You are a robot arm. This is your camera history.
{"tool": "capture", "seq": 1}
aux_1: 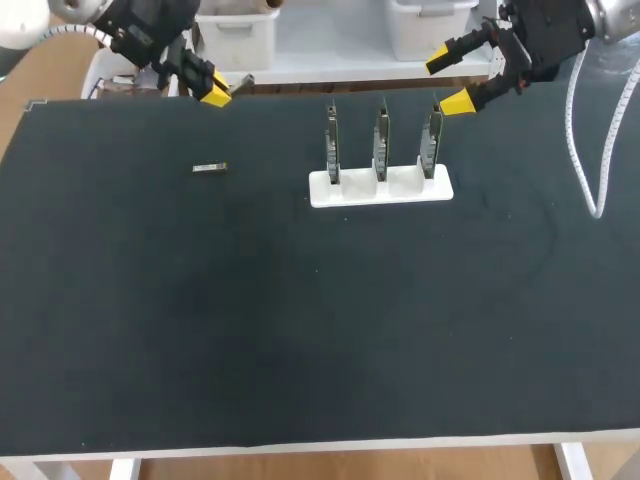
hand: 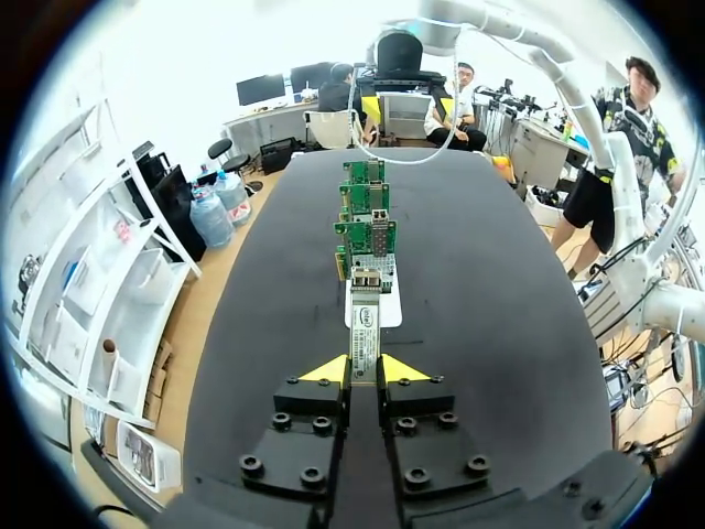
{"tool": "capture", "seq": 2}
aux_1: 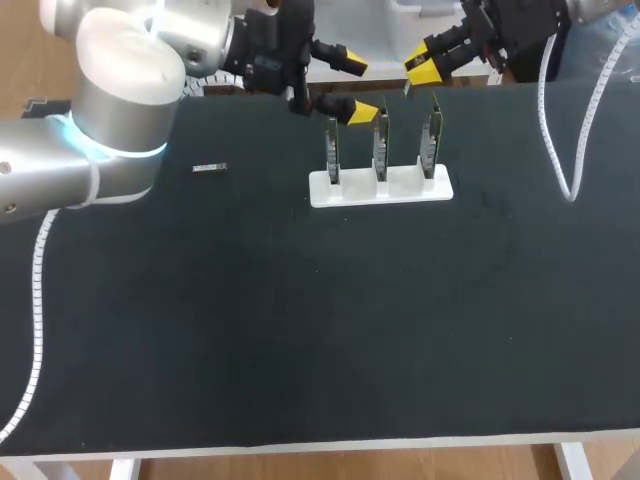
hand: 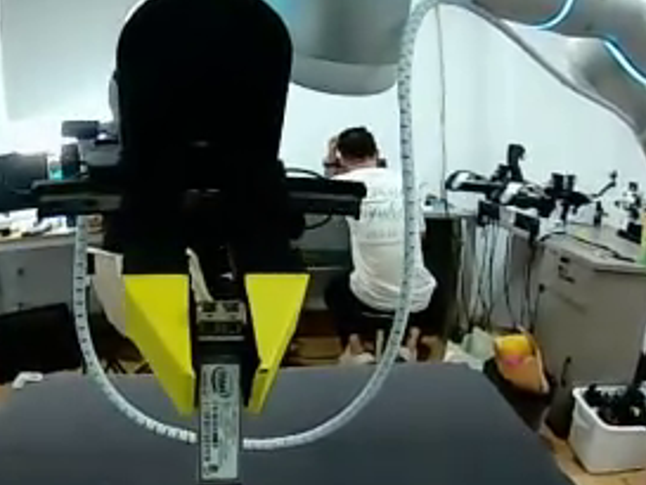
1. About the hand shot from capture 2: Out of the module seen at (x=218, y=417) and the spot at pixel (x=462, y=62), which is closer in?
the module seen at (x=218, y=417)
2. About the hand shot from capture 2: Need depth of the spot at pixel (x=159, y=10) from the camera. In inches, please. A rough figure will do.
around 7 inches
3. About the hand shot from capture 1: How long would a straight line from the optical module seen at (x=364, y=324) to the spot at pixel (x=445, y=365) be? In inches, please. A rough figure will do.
around 9 inches
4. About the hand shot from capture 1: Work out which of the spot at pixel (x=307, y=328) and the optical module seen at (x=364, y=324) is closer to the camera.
the optical module seen at (x=364, y=324)
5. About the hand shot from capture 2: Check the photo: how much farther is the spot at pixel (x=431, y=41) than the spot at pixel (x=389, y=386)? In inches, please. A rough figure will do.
around 89 inches
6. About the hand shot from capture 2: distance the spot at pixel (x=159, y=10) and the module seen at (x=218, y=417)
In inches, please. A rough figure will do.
around 6 inches
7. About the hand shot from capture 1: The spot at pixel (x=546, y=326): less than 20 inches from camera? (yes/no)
yes
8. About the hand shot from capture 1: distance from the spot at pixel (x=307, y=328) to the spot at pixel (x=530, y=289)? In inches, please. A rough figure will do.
around 15 inches
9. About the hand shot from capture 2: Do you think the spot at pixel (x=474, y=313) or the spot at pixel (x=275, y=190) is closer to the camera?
the spot at pixel (x=275, y=190)
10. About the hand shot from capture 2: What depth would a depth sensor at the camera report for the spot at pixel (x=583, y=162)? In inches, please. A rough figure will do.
around 117 inches
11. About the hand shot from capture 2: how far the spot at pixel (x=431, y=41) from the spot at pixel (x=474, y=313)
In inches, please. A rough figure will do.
around 65 inches
